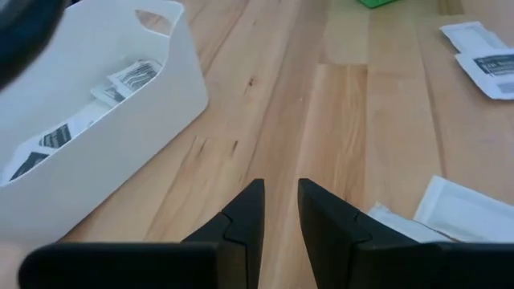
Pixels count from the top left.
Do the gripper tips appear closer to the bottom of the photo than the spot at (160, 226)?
no
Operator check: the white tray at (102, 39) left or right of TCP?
left
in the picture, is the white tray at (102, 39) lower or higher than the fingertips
higher
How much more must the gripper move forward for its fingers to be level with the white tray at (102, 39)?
190 millimetres
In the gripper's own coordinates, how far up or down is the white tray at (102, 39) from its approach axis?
69 millimetres up
